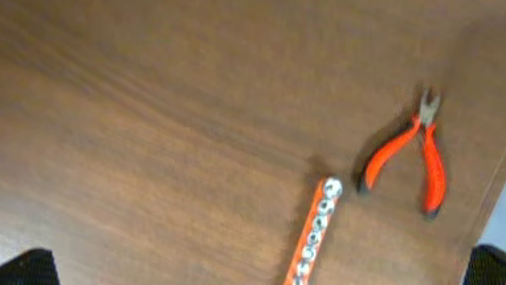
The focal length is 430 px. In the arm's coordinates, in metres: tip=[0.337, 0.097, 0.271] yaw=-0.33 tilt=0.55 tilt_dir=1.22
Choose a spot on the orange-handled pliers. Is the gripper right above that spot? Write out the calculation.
Orange-handled pliers: at (432, 166)
Going straight down, the gripper lands at: (258, 187)
Error right in the picture ≈ 0.149 m
Error up in the picture ≈ 0.021 m
Picture right, in the arm's axes = (cos(yaw), sin(yaw)) = (cos(-0.33), sin(-0.33)) = (0.946, -0.324)
Picture up, in the arm's axes = (-sin(yaw), cos(yaw)) = (0.324, 0.946)
Move = error right × picture right + error up × picture up = 0.149 × (0.946, -0.324) + 0.021 × (0.324, 0.946) = (0.148, -0.028) m
Target = tip + move = (0.337, 0.097) + (0.148, -0.028) = (0.485, 0.069) m
Distance to move = √(0.148² + (-0.028)²) = 0.151 m
Lined up (within 0.02 m)? 0.151 ≥ 0.02, so no
